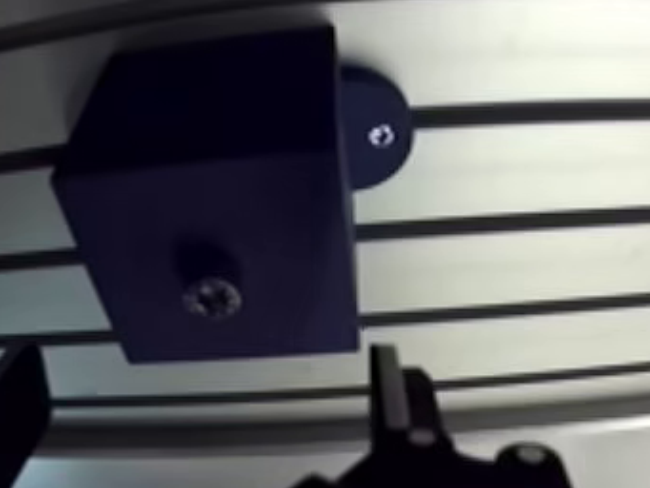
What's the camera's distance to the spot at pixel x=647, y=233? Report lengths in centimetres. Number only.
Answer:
28.0
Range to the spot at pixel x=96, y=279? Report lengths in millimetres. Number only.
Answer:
200
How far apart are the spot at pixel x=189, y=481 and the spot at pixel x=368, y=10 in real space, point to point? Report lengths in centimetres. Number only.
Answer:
27.9
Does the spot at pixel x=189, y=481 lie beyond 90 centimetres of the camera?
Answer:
no
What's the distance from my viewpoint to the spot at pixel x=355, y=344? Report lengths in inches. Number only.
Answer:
8.5
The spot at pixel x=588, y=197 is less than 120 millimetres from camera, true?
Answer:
no
